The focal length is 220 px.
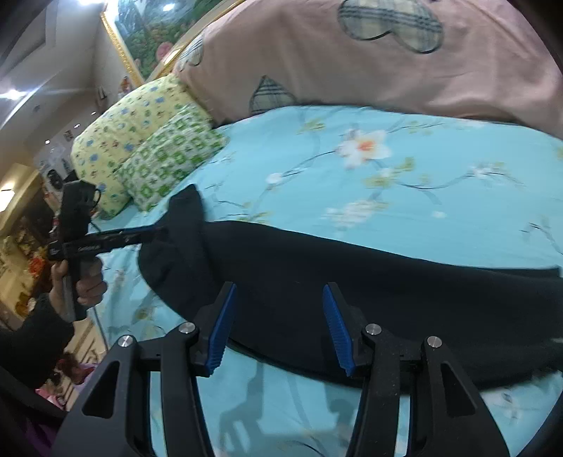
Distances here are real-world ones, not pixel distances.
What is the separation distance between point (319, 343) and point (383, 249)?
120 millimetres

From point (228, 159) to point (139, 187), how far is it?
298mm

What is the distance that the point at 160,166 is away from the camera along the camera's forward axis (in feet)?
1.879

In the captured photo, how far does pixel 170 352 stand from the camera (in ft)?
0.205

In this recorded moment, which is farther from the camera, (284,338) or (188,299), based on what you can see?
(188,299)

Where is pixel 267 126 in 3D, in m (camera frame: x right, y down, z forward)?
(-0.033, -0.284, 0.528)

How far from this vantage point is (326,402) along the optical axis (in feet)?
0.429

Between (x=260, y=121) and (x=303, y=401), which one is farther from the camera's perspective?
(x=260, y=121)

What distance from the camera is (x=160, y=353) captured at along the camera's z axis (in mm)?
65

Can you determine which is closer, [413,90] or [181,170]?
[413,90]

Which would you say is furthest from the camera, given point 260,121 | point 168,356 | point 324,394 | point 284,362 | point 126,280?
point 260,121

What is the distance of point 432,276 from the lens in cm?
15.6

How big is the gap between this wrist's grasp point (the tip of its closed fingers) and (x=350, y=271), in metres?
0.098

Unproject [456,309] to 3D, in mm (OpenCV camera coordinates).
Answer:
(148, 64, 127)

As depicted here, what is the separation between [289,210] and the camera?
1.088ft

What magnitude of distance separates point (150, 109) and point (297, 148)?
1.933 ft

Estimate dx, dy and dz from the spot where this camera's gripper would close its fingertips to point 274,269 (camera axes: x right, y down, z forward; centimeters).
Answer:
(-0.7, 0.4, 11.0)

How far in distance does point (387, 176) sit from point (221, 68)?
56.7cm

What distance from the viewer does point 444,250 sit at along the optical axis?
174 mm

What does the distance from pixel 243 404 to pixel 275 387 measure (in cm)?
3.7

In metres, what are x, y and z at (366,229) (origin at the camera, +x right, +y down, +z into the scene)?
(0.105, -0.005, 0.247)

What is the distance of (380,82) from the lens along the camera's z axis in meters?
0.342

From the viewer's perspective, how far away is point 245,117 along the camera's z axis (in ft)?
2.062

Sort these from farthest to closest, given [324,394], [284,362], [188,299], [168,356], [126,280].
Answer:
1. [126,280]
2. [188,299]
3. [284,362]
4. [324,394]
5. [168,356]

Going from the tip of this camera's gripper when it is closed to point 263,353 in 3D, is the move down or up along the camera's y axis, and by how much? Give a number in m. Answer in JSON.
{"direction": "down", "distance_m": 0.078}

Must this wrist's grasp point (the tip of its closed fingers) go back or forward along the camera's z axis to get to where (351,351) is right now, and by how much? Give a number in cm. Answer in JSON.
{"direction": "back", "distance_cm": 6.1}

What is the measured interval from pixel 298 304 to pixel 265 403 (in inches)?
4.08
